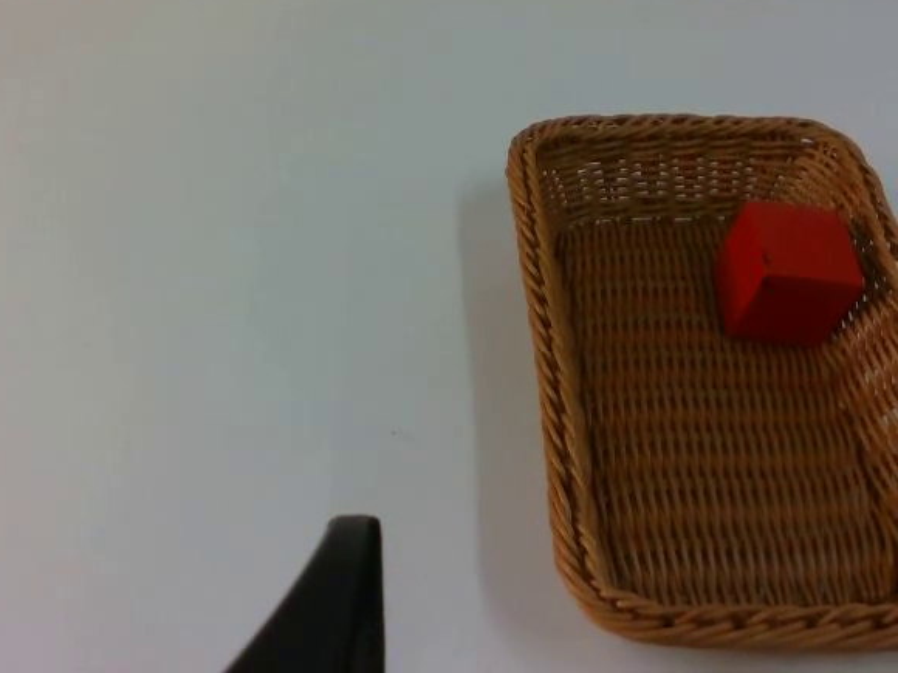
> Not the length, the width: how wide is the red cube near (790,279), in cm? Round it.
7 cm
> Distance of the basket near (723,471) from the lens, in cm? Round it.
45 cm
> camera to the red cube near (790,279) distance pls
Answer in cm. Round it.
46 cm
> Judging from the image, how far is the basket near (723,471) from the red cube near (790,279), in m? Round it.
0.10 m
